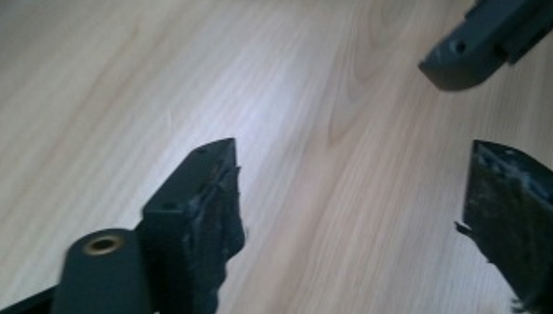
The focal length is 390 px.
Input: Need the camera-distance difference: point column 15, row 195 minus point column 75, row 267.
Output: 12.2 cm
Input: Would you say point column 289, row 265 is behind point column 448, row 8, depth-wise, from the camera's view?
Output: no
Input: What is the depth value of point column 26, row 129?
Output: 20.3 cm
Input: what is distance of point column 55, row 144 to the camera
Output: 20.1 cm
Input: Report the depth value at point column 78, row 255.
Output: 6.9 cm
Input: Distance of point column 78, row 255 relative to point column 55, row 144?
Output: 15.2 cm
